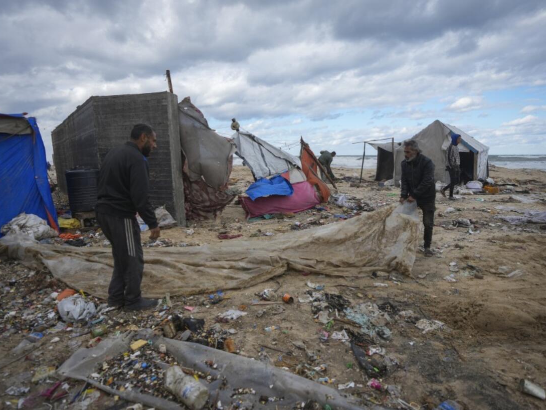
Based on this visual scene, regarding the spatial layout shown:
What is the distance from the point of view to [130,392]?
2.10 metres

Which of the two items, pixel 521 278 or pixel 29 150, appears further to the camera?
pixel 29 150

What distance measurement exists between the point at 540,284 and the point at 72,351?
196 inches

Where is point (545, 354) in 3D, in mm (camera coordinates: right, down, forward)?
(2135, 1170, 2547)

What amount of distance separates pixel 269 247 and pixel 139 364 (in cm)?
228

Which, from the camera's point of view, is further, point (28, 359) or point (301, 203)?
point (301, 203)

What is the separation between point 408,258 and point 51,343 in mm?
3949

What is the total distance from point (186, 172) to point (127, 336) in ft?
16.1

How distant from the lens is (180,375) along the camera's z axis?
84.9 inches

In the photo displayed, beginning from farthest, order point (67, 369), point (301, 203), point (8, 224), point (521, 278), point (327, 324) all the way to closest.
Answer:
point (301, 203)
point (8, 224)
point (521, 278)
point (327, 324)
point (67, 369)

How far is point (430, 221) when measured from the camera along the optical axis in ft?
16.7

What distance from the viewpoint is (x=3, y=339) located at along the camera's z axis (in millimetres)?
2842

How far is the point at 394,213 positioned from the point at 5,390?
14.4 feet

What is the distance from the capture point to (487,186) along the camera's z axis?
12.0 metres

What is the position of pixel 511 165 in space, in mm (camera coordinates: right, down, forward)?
(26747, -4391, 36491)

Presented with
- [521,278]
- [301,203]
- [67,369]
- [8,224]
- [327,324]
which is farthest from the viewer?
[301,203]

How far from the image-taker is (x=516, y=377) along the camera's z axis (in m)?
2.29

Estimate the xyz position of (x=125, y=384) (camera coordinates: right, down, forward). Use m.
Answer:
(-1.02, 1.23, 2.20)

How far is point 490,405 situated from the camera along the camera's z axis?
6.76 ft

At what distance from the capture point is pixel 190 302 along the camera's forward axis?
3432 mm

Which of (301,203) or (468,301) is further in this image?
(301,203)

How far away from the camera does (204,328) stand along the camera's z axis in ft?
9.51

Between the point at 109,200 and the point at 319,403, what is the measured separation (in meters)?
2.44
